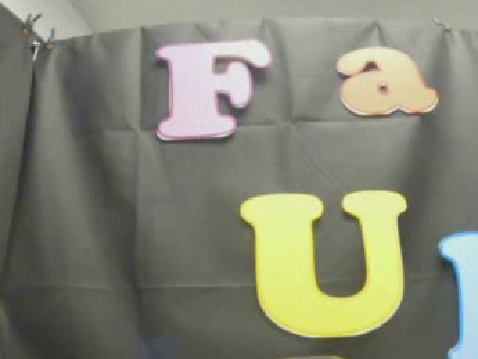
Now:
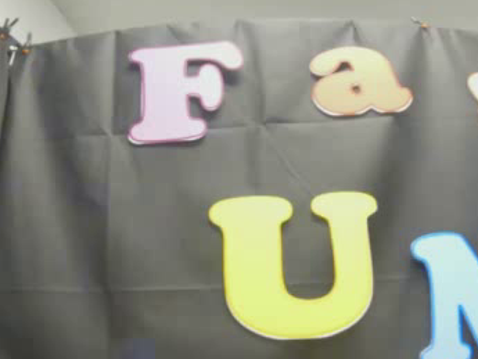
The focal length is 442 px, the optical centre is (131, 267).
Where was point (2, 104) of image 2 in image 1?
[26, 98]
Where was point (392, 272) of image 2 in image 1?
[422, 271]
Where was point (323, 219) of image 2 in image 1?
[354, 217]
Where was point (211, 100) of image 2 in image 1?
[239, 97]
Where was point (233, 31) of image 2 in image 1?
[260, 29]
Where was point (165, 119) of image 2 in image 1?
[194, 116]
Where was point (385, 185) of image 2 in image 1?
[414, 184]
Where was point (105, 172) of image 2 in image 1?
[134, 168]
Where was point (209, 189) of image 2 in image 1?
[240, 186]
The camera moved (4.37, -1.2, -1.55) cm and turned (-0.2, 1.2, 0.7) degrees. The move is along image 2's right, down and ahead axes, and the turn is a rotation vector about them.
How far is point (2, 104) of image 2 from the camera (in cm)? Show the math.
Same point in image 1: (26, 98)
Lens distortion: too large to triangulate
Depth ~ 121.1 cm
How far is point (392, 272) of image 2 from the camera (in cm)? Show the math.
Same point in image 1: (422, 271)
Lens distortion: too large to triangulate
Depth ~ 80.2 cm
